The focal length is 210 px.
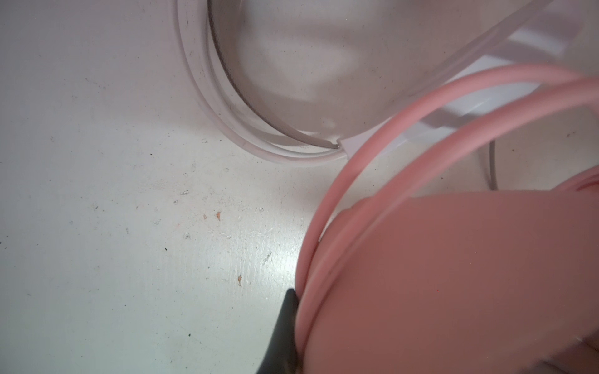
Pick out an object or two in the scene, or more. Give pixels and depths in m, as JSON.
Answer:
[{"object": "white headband", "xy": [207, 97], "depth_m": 0.178}]

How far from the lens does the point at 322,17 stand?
17.1 centimetres

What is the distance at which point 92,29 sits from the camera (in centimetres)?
16.5

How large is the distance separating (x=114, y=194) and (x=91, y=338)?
145mm

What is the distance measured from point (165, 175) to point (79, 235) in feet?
0.321

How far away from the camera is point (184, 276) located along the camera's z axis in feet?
0.667

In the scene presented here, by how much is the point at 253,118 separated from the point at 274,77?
37 millimetres

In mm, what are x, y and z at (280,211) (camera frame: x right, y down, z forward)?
(-20, 24, 197)

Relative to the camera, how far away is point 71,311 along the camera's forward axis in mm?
204

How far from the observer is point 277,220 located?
19.8 centimetres

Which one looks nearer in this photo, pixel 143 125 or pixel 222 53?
pixel 222 53

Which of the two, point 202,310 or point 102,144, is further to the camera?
point 202,310

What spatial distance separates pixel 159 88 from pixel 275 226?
14.8 cm

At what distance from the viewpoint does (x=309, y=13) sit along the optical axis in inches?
6.69

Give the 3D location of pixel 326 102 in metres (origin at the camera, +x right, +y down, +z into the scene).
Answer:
(0.022, -0.066, 0.182)

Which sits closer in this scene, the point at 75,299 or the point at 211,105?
the point at 211,105

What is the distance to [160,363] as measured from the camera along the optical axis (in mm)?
218

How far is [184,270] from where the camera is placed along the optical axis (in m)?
0.202
